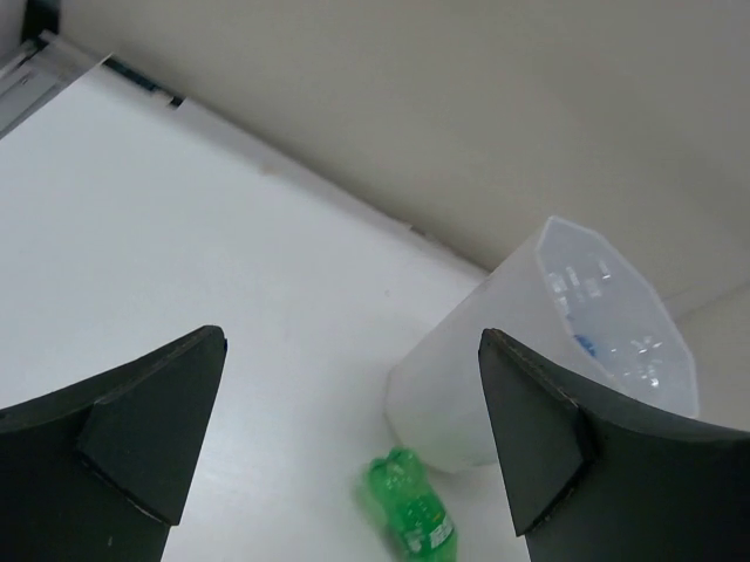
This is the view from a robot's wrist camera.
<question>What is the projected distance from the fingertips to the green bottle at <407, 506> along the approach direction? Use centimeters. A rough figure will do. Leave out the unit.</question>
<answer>4</answer>
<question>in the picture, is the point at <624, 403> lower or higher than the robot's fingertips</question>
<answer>lower</answer>
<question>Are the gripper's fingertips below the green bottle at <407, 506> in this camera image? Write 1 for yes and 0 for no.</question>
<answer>0</answer>
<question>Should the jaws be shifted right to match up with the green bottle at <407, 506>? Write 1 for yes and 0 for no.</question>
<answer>1</answer>
